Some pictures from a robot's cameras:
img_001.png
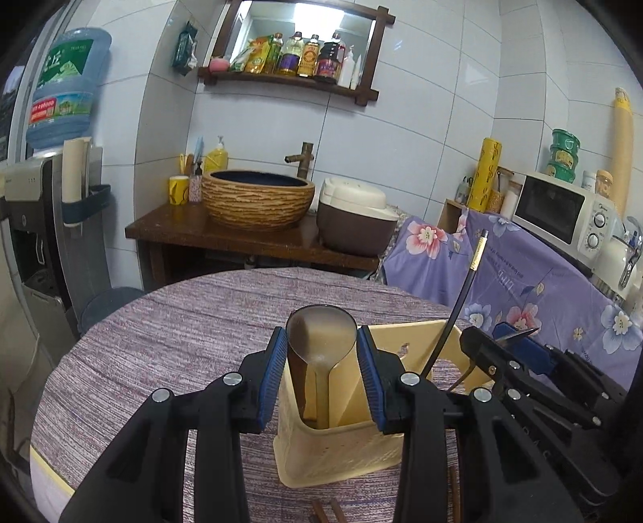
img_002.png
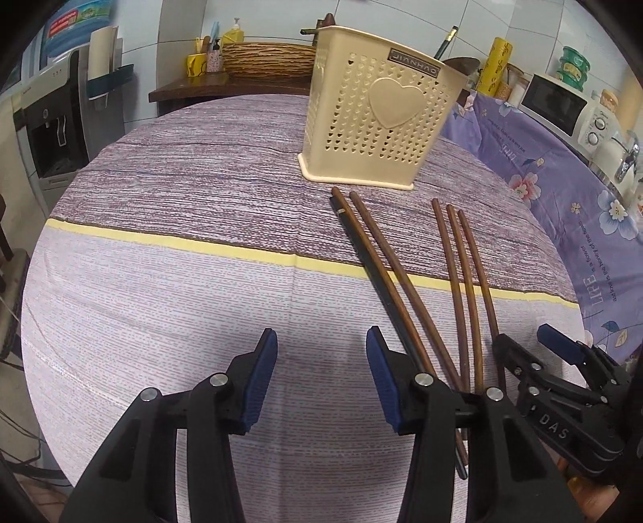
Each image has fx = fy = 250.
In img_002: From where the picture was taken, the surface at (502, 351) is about 13.4 cm away.
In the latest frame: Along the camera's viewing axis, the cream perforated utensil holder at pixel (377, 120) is 19.2 cm out.
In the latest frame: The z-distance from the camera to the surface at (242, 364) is 8.1 cm.
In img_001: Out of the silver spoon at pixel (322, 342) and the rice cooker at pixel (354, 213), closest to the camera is the silver spoon.
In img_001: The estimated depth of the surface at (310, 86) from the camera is 80.1 cm.
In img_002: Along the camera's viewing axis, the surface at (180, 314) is 12.8 cm out.
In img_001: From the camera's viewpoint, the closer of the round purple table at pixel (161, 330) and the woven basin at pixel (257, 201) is the round purple table.
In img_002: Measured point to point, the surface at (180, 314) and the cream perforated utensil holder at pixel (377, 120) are 22.2 cm apart.
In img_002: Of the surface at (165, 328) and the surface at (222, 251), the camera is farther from the surface at (222, 251).
